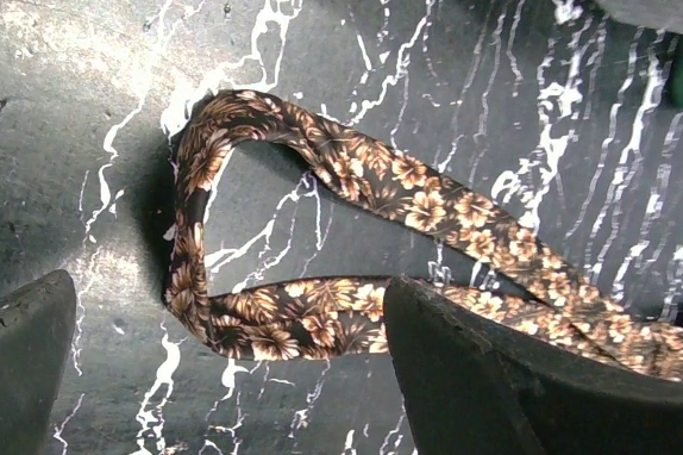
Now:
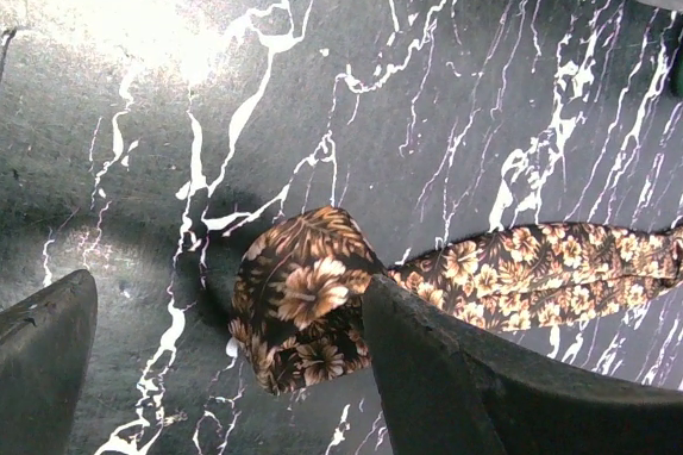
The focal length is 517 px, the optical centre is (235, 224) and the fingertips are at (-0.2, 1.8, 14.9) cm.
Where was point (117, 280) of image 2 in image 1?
[111, 318]
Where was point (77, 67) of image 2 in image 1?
[63, 128]
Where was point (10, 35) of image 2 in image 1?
[1, 105]
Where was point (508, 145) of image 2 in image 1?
[497, 168]
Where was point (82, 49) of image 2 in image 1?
[67, 112]
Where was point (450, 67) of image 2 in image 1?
[427, 98]
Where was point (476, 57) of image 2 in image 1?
[453, 87]
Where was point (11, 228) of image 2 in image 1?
[10, 275]
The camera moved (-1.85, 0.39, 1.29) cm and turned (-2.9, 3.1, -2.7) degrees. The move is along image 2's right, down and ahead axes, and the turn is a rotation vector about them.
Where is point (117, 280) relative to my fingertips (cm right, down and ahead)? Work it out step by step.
Match in image 1: (111, 318)
Lens distortion: small
Without the rotation = (111, 318) rotated by (2.9, -3.1, 2.7) degrees = (78, 286)
Shift in x = 78 - 117 = -39 px
Pixels from centre = 78 - 235 = -157 px
Depth = (focal length · move right - pixels from centre · move ahead) / shift = (517 · (-1.85) - (-157) · 1.29) / (-39) = (-956.45 - (-202.53)) / (-39) = -753.92 / (-39) = 19.3 cm
Right of the camera = (x - centre x) · depth / focal length = (117 - 235) · 19.3 / 517 = -4.4 cm
Down from the camera = (y - centre y) · depth / focal length = (280 - 224) · 19.3 / 517 = 2.1 cm
Offset = (right, down, depth) - fingertips = (-4.4, 2.1, 19.3) - (-0.2, 1.8, 14.9) = (-4.2, 0.3, 4.4) cm
Would closing now pinch that exact spot? no
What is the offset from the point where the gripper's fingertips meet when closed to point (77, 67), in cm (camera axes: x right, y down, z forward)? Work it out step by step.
Match in image 1: (63, 128)
Lens distortion: small
Without the rotation = (63, 128) rotated by (2.9, -3.1, 2.7) degrees = (35, 90)
Shift in x = 35 - 77 = -42 px
Pixels from centre = 35 - 235 = -200 px
Depth = (focal length · move right - pixels from centre · move ahead) / shift = (517 · (-1.85) - (-200) · 1.29) / (-42) = (-956.45 - (-258)) / (-42) = -698.45 / (-42) = 16.6 cm
Right of the camera = (x - centre x) · depth / focal length = (77 - 235) · 16.6 / 517 = -5.1 cm
Down from the camera = (y - centre y) · depth / focal length = (67 - 224) · 16.6 / 517 = -5.0 cm
Offset = (right, down, depth) - fingertips = (-5.1, -5.0, 16.6) - (-0.2, 1.8, 14.9) = (-4.9, -6.8, 1.7) cm
Would closing now pinch that exact spot? no
